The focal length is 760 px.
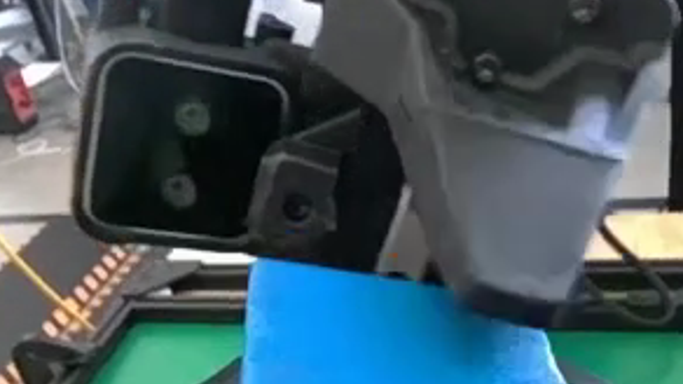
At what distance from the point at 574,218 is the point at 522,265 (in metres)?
0.012

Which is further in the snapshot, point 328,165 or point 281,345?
point 328,165

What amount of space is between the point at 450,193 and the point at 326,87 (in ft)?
0.272

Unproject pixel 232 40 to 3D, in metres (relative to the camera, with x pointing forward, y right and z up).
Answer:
(0.174, -0.025, 0.033)

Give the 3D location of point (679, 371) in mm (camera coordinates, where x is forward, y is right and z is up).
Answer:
(508, 230, -122)

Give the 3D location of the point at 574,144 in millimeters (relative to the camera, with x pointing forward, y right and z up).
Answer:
(105, 32, 6)

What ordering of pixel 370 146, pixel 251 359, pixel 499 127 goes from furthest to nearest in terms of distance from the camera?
1. pixel 370 146
2. pixel 499 127
3. pixel 251 359

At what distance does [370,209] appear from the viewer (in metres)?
0.170

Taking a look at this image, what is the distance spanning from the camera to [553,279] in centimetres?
8.4

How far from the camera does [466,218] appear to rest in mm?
90

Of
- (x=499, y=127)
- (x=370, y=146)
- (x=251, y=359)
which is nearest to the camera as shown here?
(x=251, y=359)

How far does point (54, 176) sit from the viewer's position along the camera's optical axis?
11.068 ft

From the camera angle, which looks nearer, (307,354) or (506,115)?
(307,354)

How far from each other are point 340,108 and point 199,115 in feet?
0.103

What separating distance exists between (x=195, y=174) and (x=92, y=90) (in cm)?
2.9

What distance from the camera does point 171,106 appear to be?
0.554ft

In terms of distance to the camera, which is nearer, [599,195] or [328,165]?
[599,195]

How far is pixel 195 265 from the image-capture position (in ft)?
2.374

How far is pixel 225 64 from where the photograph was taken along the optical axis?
0.557ft

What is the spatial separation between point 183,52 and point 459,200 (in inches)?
3.68

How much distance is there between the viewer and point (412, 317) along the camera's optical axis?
0.093m

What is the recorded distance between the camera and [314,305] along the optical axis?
94mm
